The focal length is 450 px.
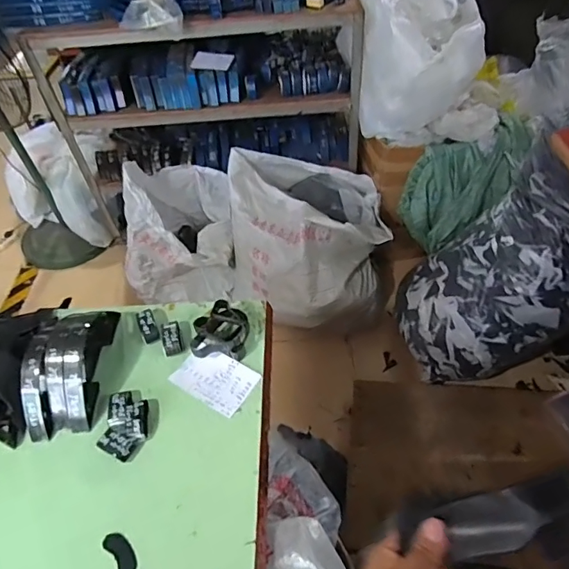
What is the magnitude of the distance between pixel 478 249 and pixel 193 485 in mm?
1089

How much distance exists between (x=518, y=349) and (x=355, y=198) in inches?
29.86

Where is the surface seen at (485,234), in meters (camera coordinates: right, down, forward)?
(0.635, -0.159, 1.392)

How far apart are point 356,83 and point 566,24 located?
0.653 meters

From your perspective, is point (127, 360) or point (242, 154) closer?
point (127, 360)

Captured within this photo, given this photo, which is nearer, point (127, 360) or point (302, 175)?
point (127, 360)

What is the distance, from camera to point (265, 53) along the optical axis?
1.626 meters

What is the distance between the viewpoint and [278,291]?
1.638 m

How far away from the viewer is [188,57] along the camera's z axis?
1511 millimetres

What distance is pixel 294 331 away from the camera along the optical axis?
1.723 m

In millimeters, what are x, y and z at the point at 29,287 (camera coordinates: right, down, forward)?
(-1139, 9, 2066)

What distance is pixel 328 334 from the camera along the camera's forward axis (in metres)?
1.752

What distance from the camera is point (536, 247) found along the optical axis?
1.238 m

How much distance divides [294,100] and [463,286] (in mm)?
862

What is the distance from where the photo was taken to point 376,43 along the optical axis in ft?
4.234

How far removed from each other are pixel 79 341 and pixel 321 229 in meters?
0.931

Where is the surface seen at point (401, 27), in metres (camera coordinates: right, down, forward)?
(0.323, -0.707, 1.205)

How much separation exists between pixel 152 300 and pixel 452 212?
1170mm

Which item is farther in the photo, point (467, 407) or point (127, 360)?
point (467, 407)

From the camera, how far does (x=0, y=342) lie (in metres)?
0.892

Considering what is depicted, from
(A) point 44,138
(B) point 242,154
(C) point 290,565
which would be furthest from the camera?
(A) point 44,138

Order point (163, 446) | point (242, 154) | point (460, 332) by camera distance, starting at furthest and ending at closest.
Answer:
1. point (242, 154)
2. point (460, 332)
3. point (163, 446)

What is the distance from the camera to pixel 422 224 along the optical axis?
161.8 cm
